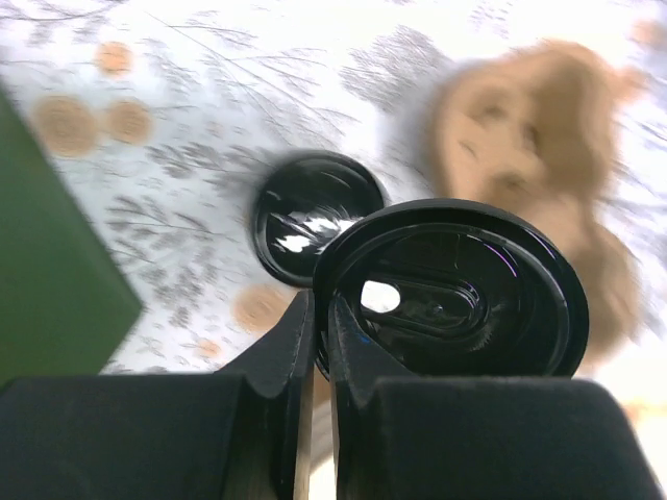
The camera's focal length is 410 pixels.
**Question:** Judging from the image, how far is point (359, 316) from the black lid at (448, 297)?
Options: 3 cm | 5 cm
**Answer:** 3 cm

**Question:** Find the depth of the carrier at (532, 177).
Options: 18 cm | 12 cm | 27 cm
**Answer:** 27 cm

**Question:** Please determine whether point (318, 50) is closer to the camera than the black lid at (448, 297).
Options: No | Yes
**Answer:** No

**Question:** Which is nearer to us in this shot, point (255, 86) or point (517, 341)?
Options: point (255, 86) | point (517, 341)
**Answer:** point (517, 341)

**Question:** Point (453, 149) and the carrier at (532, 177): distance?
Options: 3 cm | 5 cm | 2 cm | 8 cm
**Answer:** 8 cm

